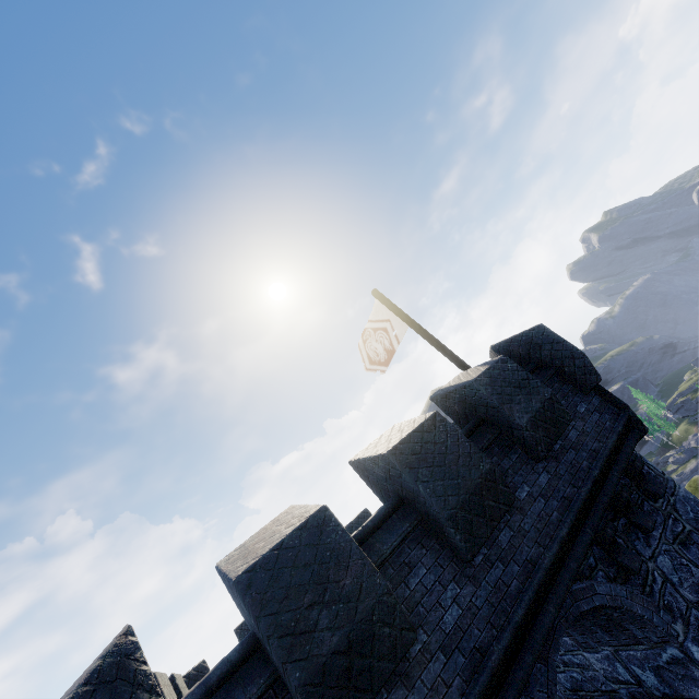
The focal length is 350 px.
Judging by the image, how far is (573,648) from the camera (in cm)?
916

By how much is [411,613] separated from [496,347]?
6292 mm

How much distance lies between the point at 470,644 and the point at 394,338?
7.77m

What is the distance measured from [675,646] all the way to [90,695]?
779 centimetres

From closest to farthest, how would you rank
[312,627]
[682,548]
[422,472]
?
[312,627] → [422,472] → [682,548]

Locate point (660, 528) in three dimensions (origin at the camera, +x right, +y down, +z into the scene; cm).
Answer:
(588, 338, 661)

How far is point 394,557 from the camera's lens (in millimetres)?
4820

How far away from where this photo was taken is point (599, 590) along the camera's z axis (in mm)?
5508

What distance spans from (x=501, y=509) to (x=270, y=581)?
3.50m

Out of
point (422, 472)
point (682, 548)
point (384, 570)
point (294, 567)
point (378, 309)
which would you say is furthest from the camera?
point (378, 309)

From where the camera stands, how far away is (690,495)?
7352 mm

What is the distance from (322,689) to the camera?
3457 mm

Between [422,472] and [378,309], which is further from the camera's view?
[378,309]

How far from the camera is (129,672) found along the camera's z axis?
12.0ft

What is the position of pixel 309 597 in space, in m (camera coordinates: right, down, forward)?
(-0.44, 2.75, 3.87)

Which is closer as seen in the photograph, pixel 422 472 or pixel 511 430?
pixel 422 472

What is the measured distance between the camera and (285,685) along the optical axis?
3.72 m

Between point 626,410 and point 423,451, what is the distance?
18.3ft

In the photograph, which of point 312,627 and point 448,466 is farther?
point 448,466

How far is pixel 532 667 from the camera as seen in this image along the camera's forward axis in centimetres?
438

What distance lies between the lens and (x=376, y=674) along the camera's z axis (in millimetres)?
3713

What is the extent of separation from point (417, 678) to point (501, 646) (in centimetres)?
116

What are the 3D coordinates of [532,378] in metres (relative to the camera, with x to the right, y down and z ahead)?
(3.75, 0.59, 7.16)
